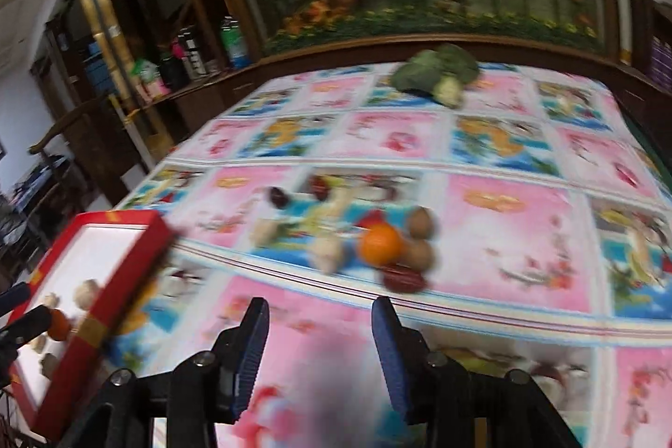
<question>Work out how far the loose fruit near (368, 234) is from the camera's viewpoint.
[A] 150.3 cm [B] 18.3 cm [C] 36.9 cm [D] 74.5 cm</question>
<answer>[B] 18.3 cm</answer>
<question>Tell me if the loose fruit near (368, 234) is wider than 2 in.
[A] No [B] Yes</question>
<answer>[A] No</answer>
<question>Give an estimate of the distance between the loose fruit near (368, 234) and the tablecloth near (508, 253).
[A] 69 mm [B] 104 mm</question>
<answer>[B] 104 mm</answer>
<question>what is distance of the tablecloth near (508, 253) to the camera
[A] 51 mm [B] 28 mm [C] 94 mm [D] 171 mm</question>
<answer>[D] 171 mm</answer>
